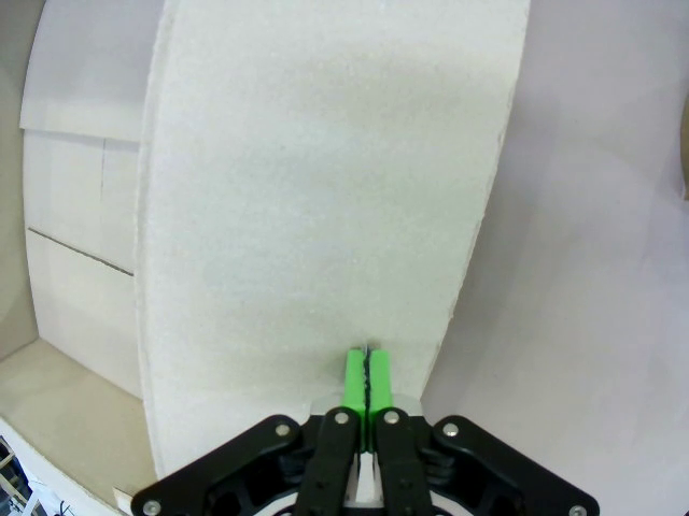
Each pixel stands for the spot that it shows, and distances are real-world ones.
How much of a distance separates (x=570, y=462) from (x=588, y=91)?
0.25 meters

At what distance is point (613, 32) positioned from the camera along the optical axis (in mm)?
141

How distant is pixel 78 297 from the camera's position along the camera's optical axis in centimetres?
27.6

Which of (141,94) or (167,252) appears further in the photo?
(141,94)

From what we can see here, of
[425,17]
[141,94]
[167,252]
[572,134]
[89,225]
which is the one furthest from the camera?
[89,225]

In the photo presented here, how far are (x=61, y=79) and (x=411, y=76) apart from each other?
283mm

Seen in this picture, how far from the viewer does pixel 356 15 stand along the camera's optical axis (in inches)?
3.75

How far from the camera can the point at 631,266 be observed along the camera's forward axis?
17.7cm

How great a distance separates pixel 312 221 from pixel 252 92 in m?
0.04

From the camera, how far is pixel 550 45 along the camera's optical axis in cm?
15.4

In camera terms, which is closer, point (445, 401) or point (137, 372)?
point (445, 401)

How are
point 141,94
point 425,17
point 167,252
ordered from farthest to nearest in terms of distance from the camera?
1. point 141,94
2. point 167,252
3. point 425,17

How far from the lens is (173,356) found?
132 millimetres

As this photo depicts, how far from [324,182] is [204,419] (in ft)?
0.35

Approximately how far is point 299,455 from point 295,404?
52mm

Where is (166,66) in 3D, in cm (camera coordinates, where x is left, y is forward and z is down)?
(5.5, 9.7, -6.2)

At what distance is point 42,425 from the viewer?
22.8 cm

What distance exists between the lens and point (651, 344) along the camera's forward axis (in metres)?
0.19

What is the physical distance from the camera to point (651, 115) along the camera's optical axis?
150 mm

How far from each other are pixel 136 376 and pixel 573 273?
1.090 feet

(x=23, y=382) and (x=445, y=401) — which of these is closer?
(x=445, y=401)

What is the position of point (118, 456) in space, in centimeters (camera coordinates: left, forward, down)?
(17.6, 23.6, 14.7)

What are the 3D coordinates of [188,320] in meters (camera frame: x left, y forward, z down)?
(0.055, 0.127, 0.019)
